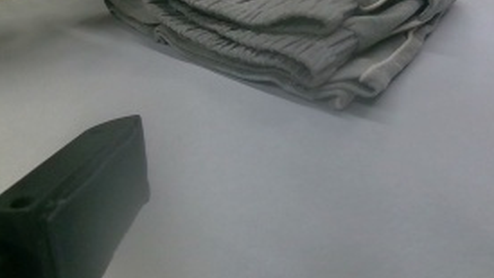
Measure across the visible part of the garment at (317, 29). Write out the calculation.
Actual size ≈ 23.5 cm
Edge pixels: (116, 15), (428, 37)
Size in pixels = √((428 - 116)² + (37 - 15)²) = 313 px
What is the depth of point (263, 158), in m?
0.189
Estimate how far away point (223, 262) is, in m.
0.147
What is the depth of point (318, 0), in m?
0.239
